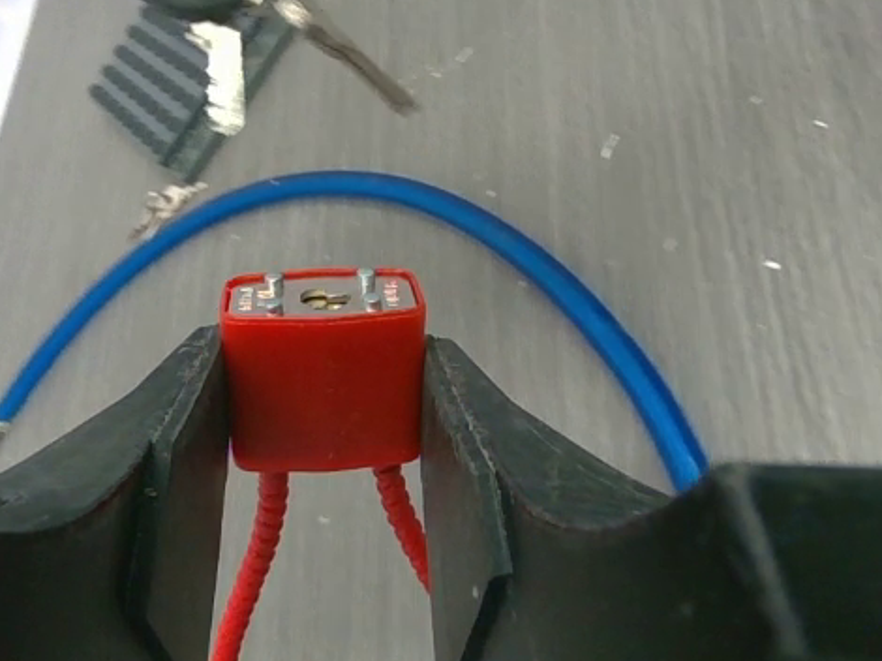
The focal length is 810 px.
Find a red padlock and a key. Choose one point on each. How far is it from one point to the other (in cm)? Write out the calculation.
Red padlock: pixel (323, 325), depth: about 12.7 cm
Key: pixel (218, 38), depth: about 12.9 cm
Offset across the image: about 4.8 cm
Depth offset = 12.9 - 12.7 = 0.2 cm
Straight-line distance = sqrt(offset across the image^2 + depth offset^2) = sqrt(4.8^2 + 0.2^2) = 4.8 cm
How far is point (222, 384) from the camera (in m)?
0.128
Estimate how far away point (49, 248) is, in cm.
55.8
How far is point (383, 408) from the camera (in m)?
0.133
